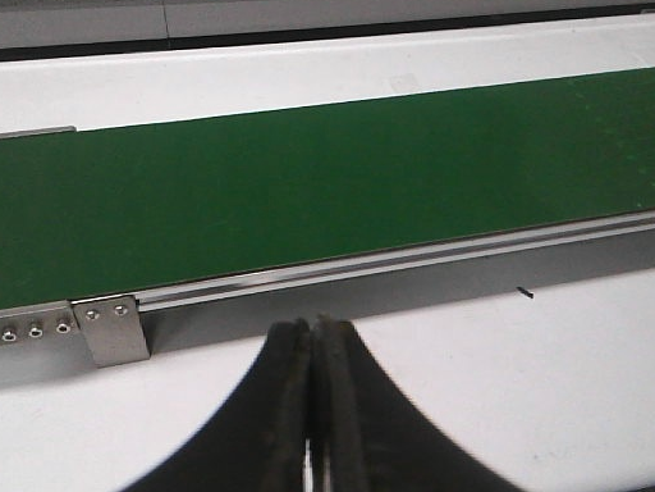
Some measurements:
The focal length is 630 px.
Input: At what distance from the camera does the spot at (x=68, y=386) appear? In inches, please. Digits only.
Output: 15.4
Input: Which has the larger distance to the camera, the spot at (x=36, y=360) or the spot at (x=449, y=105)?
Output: spot at (x=449, y=105)
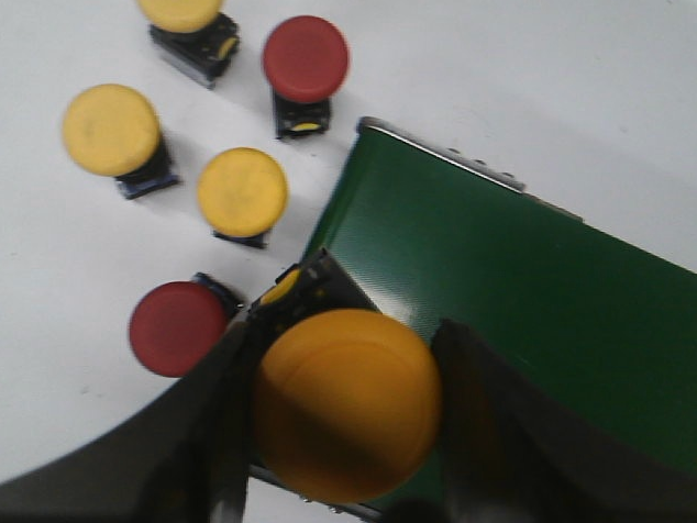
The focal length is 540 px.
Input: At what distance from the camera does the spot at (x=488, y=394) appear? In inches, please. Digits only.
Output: 3.7
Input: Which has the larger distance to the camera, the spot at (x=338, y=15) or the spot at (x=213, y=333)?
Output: spot at (x=338, y=15)
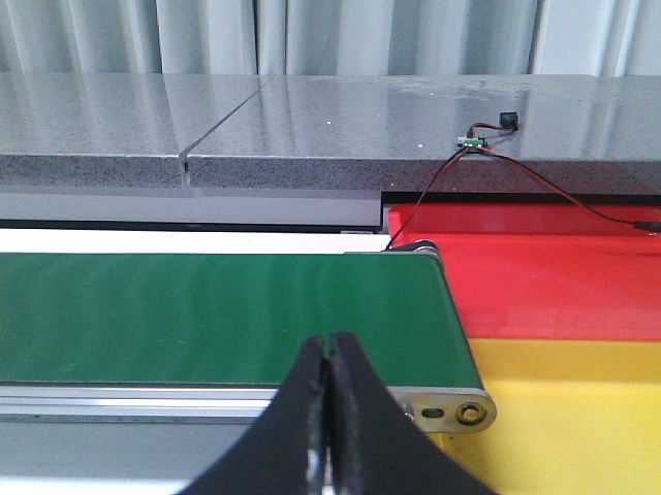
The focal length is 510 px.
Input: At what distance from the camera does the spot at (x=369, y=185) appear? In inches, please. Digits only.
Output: 22.2
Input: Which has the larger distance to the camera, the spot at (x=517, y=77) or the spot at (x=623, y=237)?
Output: spot at (x=517, y=77)
